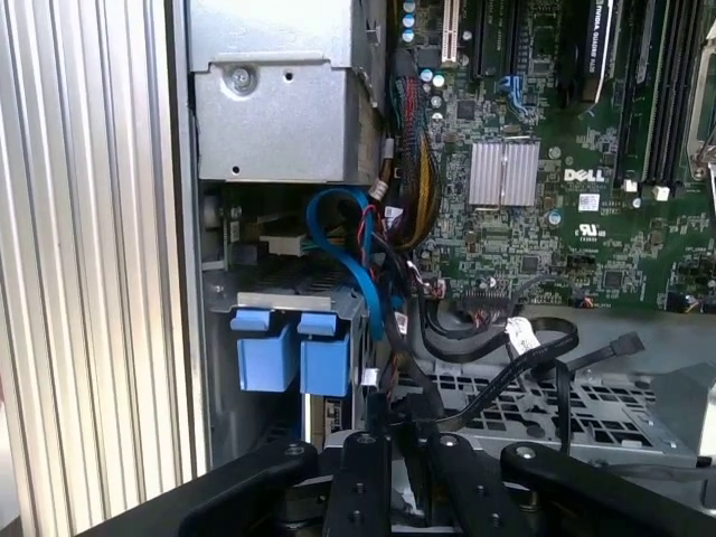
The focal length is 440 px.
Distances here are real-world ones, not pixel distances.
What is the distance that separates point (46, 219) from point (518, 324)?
395 millimetres

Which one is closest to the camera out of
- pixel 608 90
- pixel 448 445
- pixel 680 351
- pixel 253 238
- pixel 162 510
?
pixel 162 510

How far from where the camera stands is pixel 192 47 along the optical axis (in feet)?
0.571

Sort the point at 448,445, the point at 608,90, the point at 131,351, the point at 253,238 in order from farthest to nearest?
the point at 131,351, the point at 608,90, the point at 253,238, the point at 448,445

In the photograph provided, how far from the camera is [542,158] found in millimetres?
298

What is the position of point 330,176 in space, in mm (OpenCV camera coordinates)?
(-11, -39, 178)

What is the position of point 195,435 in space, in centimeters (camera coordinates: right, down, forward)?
(-7.7, 7.7, 20.8)

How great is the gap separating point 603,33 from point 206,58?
193 millimetres

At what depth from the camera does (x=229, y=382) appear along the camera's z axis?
0.779 ft

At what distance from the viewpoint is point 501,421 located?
0.277m

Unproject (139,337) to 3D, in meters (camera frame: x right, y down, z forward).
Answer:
(-0.197, 0.057, 0.393)

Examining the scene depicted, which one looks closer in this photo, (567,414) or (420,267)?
(567,414)

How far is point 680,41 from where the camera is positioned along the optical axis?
263 mm

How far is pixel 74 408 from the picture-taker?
0.418 meters

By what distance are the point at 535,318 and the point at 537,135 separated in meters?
0.131

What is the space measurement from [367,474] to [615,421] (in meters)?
0.249

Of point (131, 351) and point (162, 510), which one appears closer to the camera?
point (162, 510)

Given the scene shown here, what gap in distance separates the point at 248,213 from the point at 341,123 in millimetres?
78

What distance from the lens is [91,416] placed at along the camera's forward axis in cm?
41.6

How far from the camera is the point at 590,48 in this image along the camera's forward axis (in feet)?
0.732

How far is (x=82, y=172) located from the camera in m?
0.369

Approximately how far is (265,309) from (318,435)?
0.224ft

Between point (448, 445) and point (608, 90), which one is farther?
point (608, 90)
